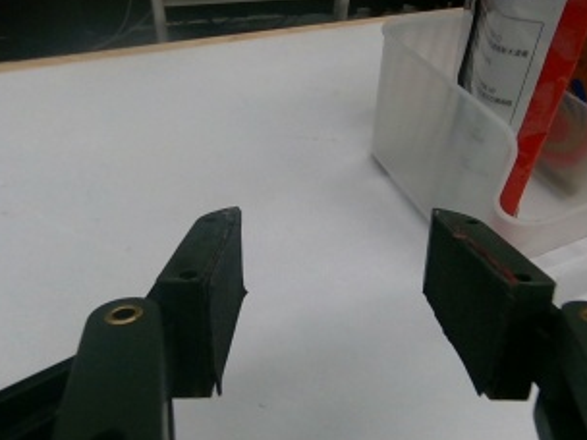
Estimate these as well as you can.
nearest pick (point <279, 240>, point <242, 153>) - point <279, 240>
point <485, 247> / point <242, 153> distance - 237 millimetres
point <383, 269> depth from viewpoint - 239 millimetres
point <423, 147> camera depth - 238 millimetres
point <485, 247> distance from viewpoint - 84 millimetres
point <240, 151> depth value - 303 millimetres
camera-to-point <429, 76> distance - 215 millimetres
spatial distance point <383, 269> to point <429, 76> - 107 millimetres
